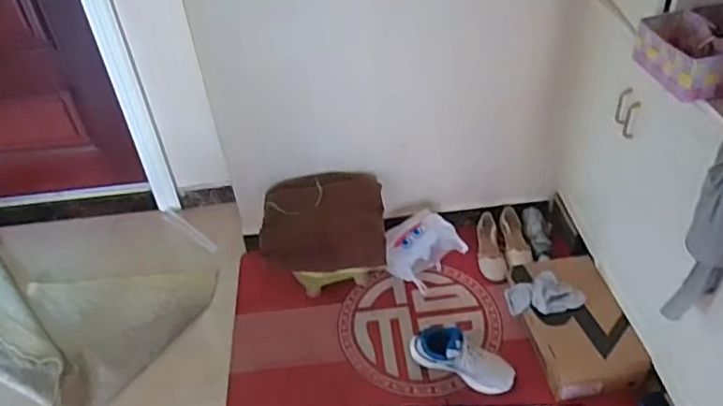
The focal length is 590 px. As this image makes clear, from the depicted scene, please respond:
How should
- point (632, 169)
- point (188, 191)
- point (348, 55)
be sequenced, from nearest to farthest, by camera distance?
point (632, 169) < point (348, 55) < point (188, 191)

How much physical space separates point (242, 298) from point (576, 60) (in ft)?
4.36

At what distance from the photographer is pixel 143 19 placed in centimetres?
197.3

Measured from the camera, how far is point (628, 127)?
148.8 cm

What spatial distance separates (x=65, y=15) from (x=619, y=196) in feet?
6.34

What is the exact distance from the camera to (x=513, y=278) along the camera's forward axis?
5.983 ft

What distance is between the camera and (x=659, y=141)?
4.633 ft

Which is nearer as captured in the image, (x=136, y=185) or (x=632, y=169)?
(x=632, y=169)

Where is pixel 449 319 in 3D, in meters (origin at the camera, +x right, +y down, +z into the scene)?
(0.275, 0.367, 1.858)

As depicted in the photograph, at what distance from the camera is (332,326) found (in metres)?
1.87

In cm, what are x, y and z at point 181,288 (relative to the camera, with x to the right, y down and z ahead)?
(-62.5, 29.7, 204.8)

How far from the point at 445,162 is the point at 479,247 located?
32.3 centimetres

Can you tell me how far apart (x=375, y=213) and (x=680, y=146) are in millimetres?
858

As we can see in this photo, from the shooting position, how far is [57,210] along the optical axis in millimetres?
2432

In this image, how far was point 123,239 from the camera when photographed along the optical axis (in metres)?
2.29

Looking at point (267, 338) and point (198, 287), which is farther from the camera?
point (198, 287)

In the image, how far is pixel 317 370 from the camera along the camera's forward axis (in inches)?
68.56

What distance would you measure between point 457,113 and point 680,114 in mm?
806

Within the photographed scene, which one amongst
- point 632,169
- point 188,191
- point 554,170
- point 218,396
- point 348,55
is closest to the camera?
point 632,169

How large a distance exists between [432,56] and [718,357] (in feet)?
3.87

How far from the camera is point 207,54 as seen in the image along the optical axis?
1.73 m

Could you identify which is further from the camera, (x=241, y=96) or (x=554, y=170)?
(x=554, y=170)

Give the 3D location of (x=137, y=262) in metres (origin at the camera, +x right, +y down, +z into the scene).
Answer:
(-0.833, 0.221, 2.194)
